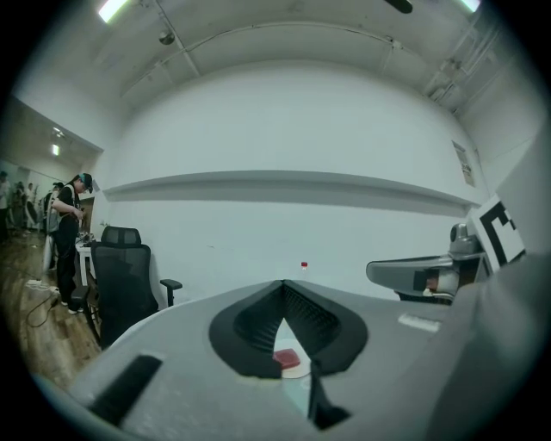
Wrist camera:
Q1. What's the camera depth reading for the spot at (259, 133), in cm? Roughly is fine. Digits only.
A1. 80

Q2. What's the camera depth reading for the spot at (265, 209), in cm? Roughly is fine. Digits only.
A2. 89

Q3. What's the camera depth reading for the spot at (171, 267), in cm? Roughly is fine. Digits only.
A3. 89

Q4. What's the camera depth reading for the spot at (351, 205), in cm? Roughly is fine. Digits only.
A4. 85

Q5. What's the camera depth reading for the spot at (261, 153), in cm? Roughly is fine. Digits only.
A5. 77

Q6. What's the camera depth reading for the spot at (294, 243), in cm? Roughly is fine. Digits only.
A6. 85

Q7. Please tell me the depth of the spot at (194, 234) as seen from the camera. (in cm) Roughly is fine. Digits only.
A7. 91

